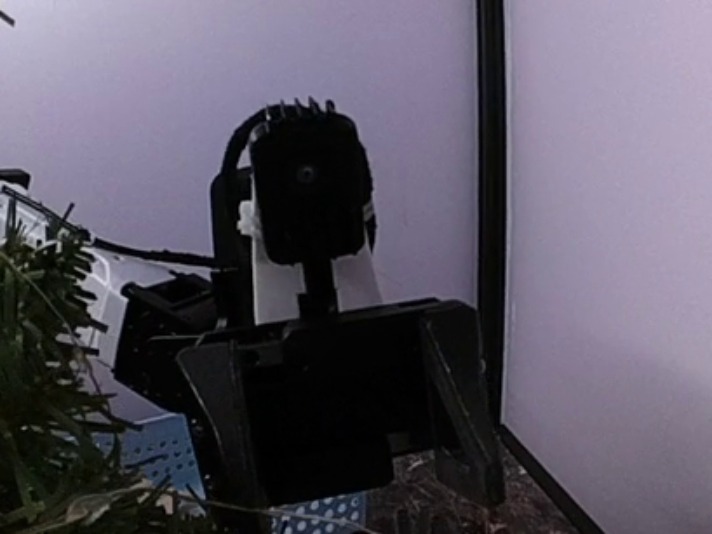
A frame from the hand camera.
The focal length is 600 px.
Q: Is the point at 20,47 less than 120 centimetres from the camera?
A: Yes.
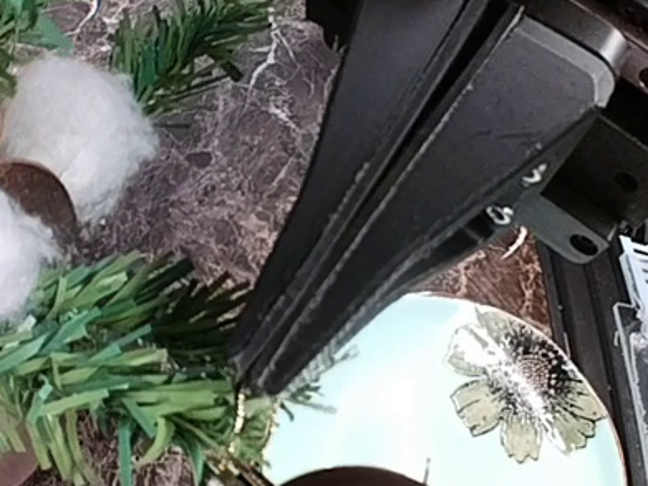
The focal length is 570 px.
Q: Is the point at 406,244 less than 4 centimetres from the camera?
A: No.
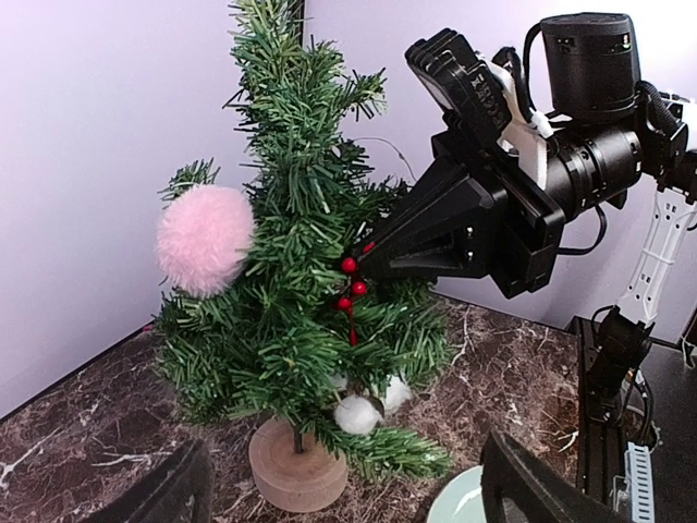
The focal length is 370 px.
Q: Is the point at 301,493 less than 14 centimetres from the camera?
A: No.
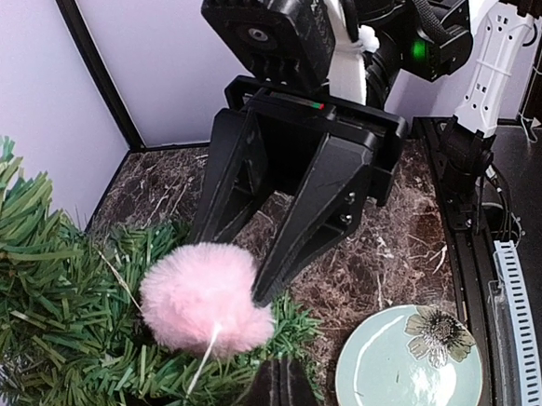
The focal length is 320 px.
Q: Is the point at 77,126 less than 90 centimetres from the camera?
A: Yes.
